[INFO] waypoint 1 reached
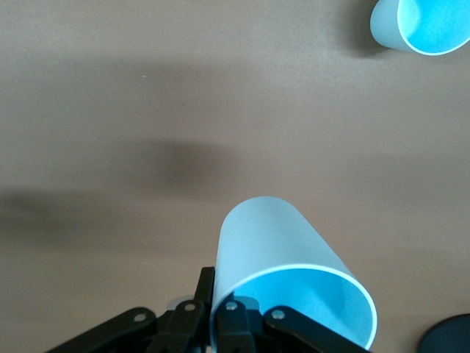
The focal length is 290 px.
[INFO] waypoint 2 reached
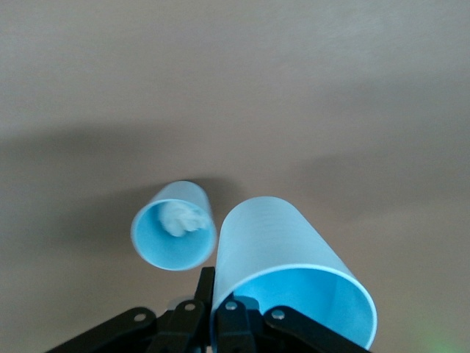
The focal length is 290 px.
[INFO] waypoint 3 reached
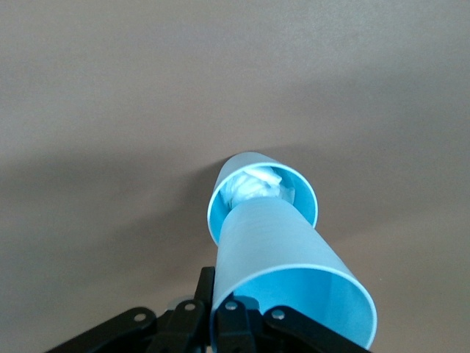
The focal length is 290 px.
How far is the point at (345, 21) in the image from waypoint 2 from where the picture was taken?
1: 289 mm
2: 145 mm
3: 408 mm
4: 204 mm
1: 289 mm
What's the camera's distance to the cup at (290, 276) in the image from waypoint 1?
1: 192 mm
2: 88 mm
1: 192 mm
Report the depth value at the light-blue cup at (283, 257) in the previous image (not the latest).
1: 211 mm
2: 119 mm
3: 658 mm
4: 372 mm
2: 119 mm
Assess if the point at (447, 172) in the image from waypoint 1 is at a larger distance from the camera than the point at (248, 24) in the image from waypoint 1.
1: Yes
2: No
1: Yes
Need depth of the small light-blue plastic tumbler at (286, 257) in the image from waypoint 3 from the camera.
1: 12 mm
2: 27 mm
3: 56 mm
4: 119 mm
4: 119 mm
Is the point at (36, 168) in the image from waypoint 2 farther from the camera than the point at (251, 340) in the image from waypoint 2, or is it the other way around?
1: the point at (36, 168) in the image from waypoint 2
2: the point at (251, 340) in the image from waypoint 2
1: the point at (36, 168) in the image from waypoint 2
